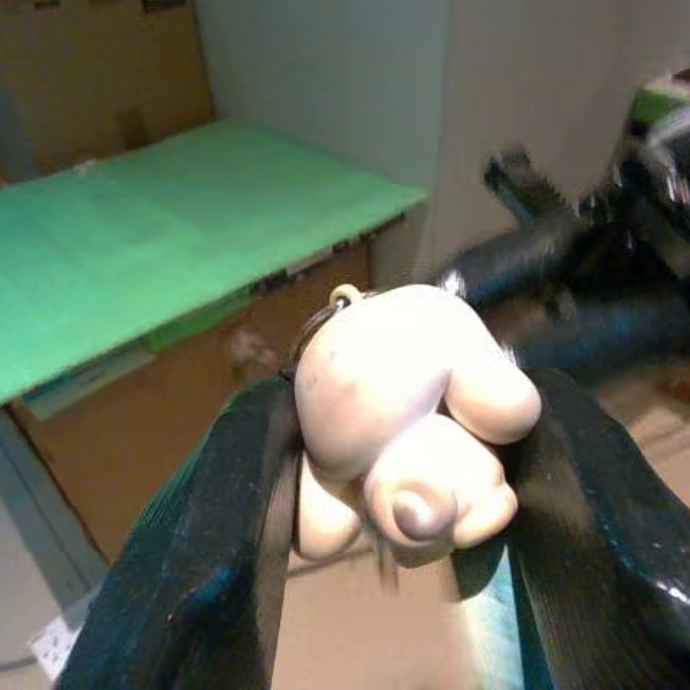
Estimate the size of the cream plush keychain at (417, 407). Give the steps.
Actual size ≈ 4.0 cm
Opposite edges: (415, 285), (420, 564)
Apparent size = √((420 - 415)² + (564 - 285)²) = 279 px
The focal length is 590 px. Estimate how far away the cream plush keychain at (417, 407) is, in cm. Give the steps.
Distance = focal length × actual size / apparent size = 590 × 4.0 / 279 = 8.5 cm
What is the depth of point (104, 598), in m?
0.06
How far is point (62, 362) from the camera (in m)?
0.52
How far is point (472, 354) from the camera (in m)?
0.08
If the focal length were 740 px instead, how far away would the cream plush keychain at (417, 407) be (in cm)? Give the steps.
Distance = focal length × actual size / apparent size = 740 × 4.0 / 279 = 10.6 cm
